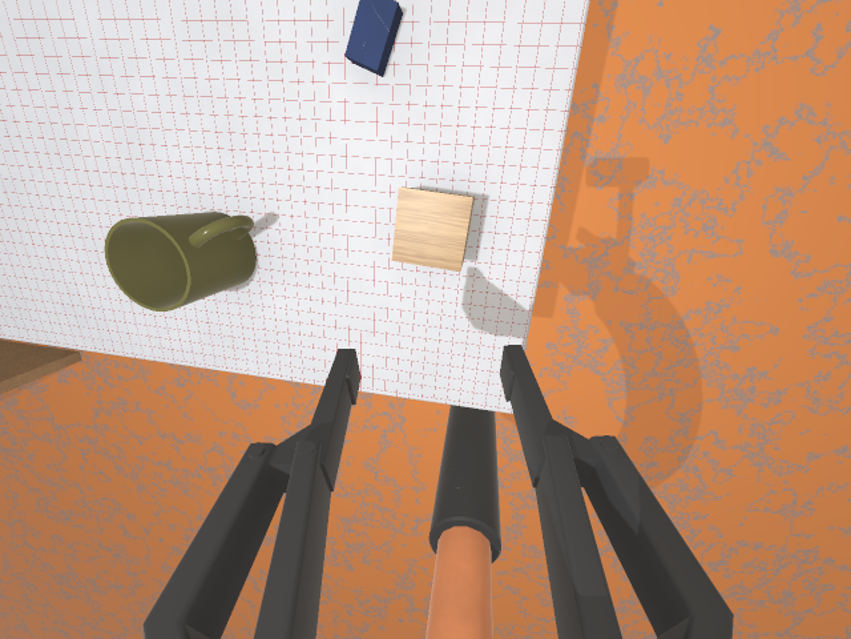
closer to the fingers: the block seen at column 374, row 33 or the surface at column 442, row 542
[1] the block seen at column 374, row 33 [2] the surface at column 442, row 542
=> [1]
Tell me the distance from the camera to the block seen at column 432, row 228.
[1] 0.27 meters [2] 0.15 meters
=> [1]
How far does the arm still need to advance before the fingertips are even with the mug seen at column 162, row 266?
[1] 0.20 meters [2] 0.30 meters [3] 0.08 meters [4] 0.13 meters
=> [1]
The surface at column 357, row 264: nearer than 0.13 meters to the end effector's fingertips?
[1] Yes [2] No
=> [2]
